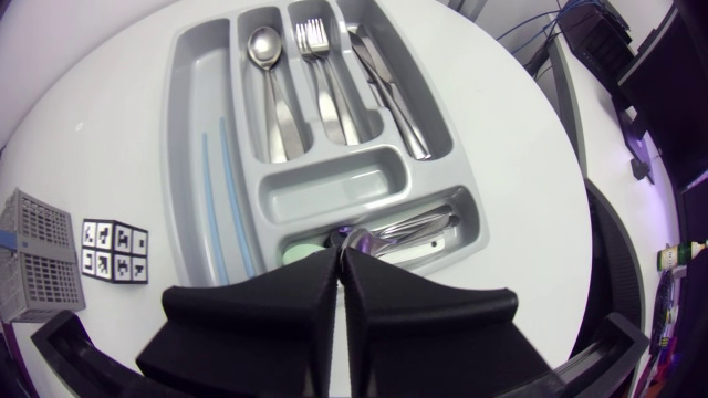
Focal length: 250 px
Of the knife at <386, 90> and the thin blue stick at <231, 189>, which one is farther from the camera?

knife

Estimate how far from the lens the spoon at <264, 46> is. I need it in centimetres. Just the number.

27.5

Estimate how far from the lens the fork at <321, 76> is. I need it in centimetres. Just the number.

28.6

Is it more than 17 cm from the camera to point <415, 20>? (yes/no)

yes

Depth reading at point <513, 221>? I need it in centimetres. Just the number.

25.5

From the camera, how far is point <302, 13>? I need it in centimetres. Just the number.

27.8

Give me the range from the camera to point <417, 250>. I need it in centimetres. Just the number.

22.8

